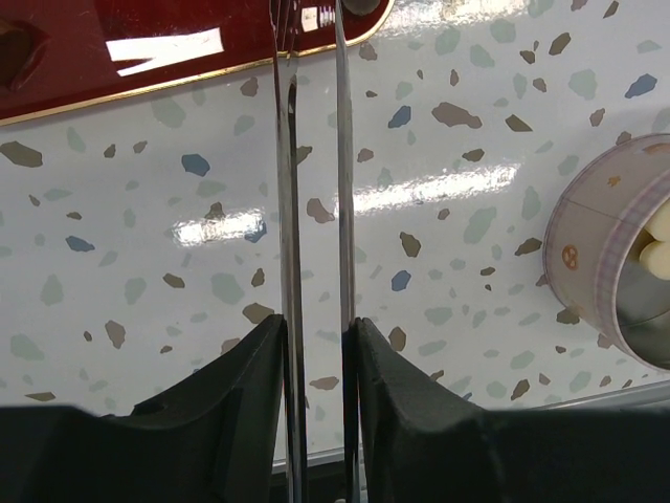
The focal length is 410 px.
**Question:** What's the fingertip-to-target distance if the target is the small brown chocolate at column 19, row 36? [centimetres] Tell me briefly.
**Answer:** It measures 20.6 centimeters.

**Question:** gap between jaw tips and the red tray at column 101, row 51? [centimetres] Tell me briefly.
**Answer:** Distance is 18.0 centimeters.

